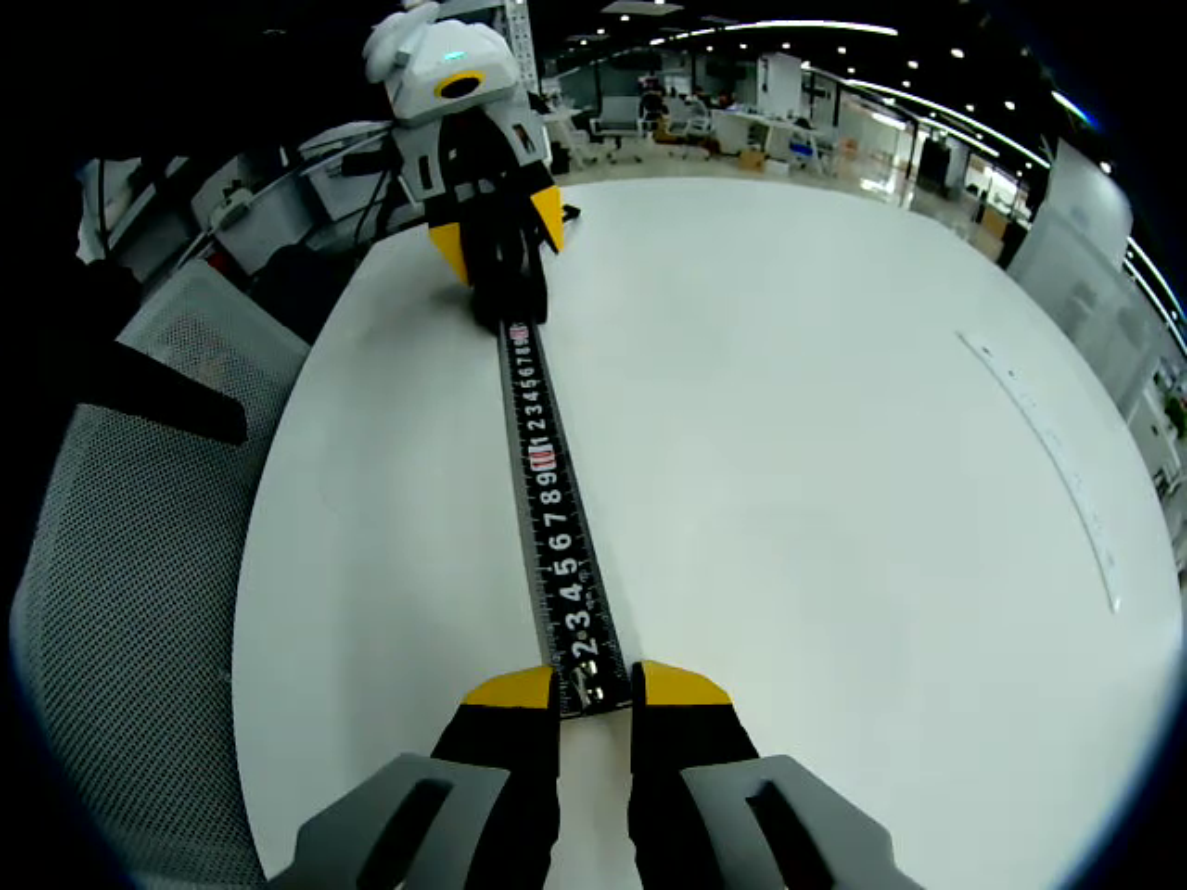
<question>open gripper how much for the black tape measure? Answer in a sentence.</question>
<answer>The estimated width of the black tape measure is 2.5 centimetres.</answer>
